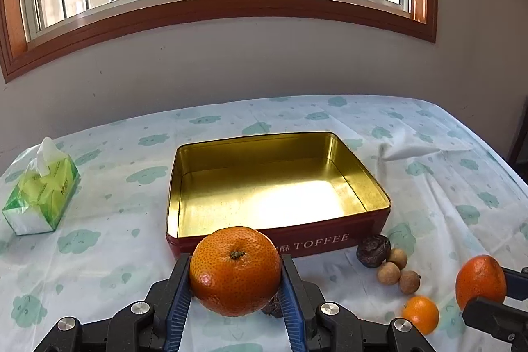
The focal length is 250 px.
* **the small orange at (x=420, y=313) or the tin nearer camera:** The small orange
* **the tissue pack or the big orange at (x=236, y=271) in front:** The big orange
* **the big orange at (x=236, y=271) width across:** 0.039 meters
